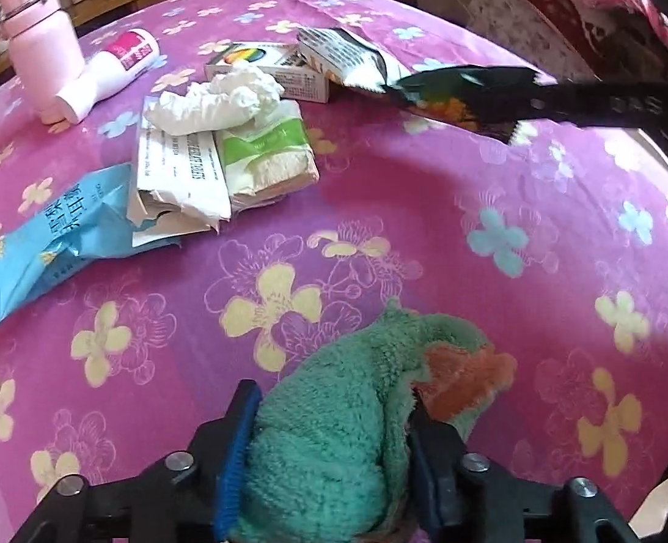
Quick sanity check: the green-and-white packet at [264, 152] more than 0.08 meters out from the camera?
Yes

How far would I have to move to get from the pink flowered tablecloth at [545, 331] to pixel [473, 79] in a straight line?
~0.136 meters

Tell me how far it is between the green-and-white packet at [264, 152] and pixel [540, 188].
~0.171 meters

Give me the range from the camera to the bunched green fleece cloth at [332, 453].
~0.088 meters

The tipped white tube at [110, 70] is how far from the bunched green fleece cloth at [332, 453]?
~0.362 meters

